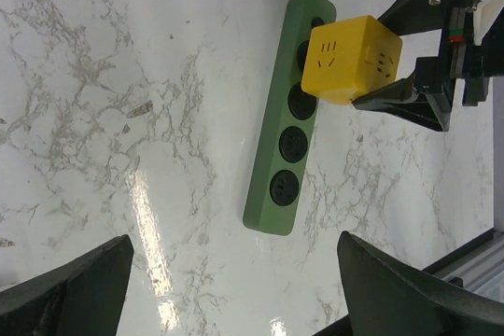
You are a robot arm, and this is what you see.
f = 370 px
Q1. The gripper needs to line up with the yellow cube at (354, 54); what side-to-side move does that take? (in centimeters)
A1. right by 9.7

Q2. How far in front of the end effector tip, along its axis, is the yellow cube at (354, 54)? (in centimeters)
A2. 19.7

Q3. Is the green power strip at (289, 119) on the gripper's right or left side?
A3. right

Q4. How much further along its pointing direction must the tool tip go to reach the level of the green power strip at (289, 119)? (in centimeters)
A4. 21.3

